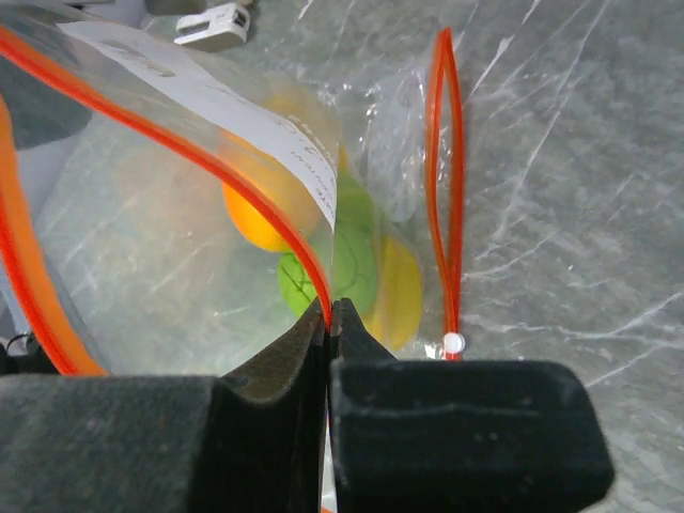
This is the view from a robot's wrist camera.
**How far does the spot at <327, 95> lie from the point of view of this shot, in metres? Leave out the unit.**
0.424

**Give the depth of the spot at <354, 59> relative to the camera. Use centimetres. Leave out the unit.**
41.4

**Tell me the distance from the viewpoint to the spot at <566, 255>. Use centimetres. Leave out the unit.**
30.1

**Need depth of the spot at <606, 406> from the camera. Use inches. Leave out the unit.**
10.9

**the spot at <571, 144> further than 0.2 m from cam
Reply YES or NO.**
YES.

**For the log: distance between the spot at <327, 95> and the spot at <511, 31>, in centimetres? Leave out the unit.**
17.7

